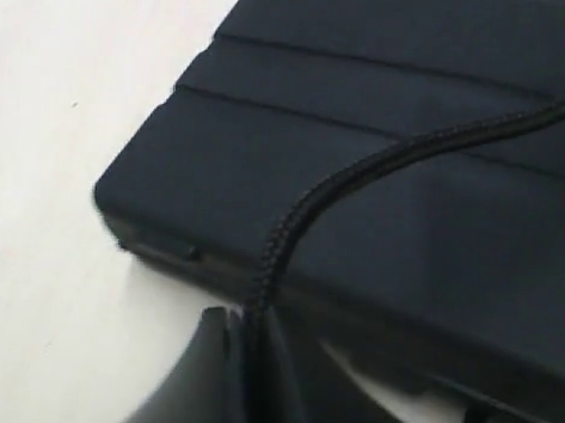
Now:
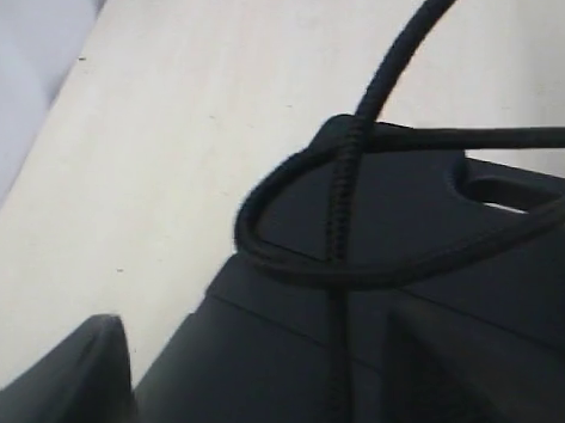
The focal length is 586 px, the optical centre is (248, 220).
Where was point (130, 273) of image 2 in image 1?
[88, 104]
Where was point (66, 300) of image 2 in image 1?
[20, 133]
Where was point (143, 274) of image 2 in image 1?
[102, 105]
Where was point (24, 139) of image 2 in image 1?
out of view
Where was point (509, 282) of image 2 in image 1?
[478, 47]
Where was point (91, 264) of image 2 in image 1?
[44, 100]
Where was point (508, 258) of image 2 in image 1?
[477, 28]
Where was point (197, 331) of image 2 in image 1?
[168, 117]
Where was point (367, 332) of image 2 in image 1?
[341, 100]
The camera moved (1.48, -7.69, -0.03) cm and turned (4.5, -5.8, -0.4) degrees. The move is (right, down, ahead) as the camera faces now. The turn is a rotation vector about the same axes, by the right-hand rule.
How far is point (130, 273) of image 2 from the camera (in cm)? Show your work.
In image 1: (88, 104)
Lens distortion: small
With the camera's turn undone = (88, 104) rotated by (-4.5, 5.8, 0.4) degrees = (152, 152)
Shift in y = 152 − 273 = -121 px
Pixels from centre = 152 − 220 = -68 px
Depth = (focal length × move down − pixels from centre × move ahead) / shift = (586 × (-7.69) − (-68) × (-0.03)) / (-121) = (-4506.34 − 2.04) / (-121) = -4508.38 / (-121) = 37.3 cm
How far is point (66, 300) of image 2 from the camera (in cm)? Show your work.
In image 1: (20, 133)
Lens distortion: small
With the camera's turn undone = (20, 133) rotated by (-4.5, 5.8, 0.4) degrees = (88, 180)
Shift in y = 180 − 300 = -120 px
Pixels from centre = 180 − 220 = -40 px
Depth = (focal length × move down − pixels from centre × move ahead) / shift = (586 × (-7.69) − (-40) × (-0.03)) / (-120) = (-4506.34 − 1.2) / (-120) = -4507.54 / (-120) = 37.6 cm
